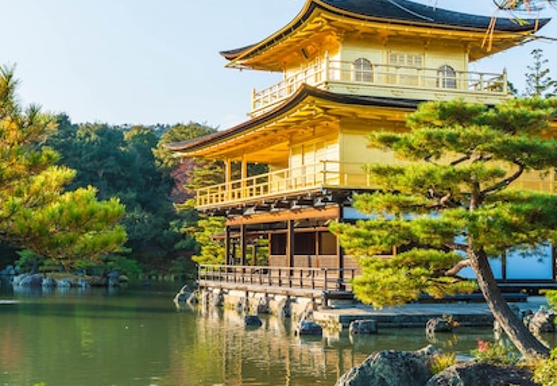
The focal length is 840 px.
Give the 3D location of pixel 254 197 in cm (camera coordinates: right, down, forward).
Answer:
(-69, 13, 2390)

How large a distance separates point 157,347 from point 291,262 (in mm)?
7194

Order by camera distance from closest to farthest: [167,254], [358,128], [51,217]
[51,217], [358,128], [167,254]

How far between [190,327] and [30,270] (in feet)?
88.5

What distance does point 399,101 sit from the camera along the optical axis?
2080cm

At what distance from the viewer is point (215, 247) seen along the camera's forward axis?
33.8m

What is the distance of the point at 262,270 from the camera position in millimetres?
25923

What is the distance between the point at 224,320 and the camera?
21553 millimetres

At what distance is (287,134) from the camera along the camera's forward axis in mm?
24289

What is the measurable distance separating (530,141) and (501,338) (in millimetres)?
6626

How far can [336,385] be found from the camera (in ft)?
36.7

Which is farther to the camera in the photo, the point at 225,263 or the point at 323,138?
the point at 225,263

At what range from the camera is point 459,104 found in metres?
12.0

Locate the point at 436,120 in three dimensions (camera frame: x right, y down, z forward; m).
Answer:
(2.29, -1.05, 12.30)

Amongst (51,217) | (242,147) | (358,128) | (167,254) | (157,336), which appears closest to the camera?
(51,217)

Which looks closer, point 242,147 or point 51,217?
point 51,217

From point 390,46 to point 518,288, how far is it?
286 inches

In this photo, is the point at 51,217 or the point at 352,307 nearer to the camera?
the point at 51,217

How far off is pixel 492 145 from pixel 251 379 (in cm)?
475

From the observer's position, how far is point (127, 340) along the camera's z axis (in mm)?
17096

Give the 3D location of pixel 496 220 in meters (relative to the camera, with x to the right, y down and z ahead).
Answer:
(2.86, 0.36, 11.16)

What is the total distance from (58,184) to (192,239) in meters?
38.3

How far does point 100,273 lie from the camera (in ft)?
136
